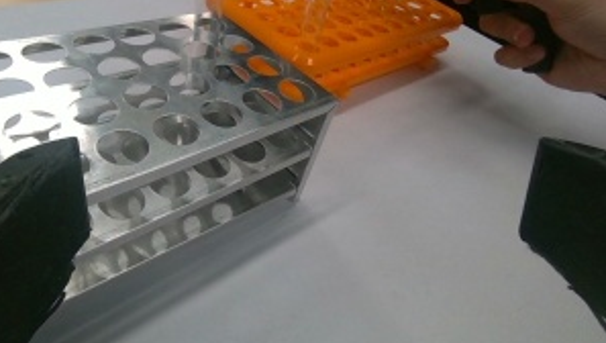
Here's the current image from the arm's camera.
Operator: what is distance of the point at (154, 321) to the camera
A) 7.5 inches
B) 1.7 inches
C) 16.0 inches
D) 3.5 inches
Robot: A) 7.5 inches
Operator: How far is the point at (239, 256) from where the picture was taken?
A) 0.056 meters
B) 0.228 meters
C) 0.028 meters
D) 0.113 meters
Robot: B) 0.228 meters
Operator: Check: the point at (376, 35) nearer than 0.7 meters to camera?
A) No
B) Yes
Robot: B) Yes
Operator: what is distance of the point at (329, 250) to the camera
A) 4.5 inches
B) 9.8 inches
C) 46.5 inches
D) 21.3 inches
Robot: B) 9.8 inches
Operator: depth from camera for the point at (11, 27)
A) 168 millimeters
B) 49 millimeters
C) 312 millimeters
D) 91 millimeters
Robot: C) 312 millimeters
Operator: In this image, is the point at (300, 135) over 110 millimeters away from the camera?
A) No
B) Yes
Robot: B) Yes
